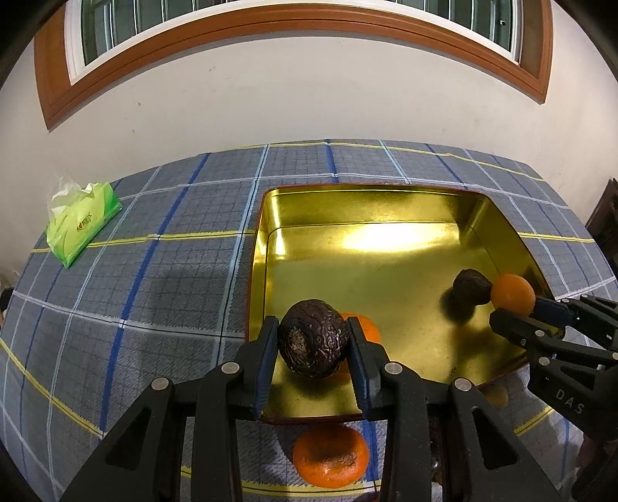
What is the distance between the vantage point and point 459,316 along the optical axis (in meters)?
0.168

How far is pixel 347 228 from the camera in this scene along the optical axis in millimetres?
231

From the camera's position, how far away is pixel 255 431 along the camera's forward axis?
4.72 inches

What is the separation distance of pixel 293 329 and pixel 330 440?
0.209ft

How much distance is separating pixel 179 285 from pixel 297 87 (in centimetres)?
45.4

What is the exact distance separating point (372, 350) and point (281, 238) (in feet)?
0.515

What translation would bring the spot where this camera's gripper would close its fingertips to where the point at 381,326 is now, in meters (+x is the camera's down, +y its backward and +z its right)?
(0.013, -0.036, 0.054)

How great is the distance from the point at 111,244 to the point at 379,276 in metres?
0.325

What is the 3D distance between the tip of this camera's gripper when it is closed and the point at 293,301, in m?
0.054

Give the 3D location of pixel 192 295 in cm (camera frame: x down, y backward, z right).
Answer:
(3.0, -18.7, -10.2)

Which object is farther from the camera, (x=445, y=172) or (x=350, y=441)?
(x=445, y=172)

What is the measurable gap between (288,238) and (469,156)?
443 millimetres

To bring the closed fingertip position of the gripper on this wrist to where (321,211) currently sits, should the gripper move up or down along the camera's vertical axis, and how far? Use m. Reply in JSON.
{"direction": "up", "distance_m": 0.082}

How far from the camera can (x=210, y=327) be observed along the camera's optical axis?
0.553 feet

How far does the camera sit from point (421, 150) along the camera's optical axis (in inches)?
14.81

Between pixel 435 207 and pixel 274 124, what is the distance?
16.05 inches

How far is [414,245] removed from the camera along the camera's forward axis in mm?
219

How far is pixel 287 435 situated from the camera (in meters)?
0.119

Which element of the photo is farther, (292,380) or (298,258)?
(298,258)

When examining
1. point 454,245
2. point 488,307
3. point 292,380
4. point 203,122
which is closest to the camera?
point 292,380

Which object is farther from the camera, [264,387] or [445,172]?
[445,172]

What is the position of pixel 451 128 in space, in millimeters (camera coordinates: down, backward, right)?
(-357, -480, 379)

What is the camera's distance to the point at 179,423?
2.19 inches

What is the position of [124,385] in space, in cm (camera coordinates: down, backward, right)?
(10.1, -12.9, -15.1)

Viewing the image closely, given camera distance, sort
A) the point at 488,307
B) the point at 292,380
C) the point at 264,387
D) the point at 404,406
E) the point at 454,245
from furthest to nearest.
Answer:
the point at 454,245
the point at 488,307
the point at 292,380
the point at 264,387
the point at 404,406

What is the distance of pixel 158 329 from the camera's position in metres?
0.164

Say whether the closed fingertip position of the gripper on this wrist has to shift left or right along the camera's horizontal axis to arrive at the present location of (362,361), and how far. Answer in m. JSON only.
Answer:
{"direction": "right", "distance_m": 0.019}
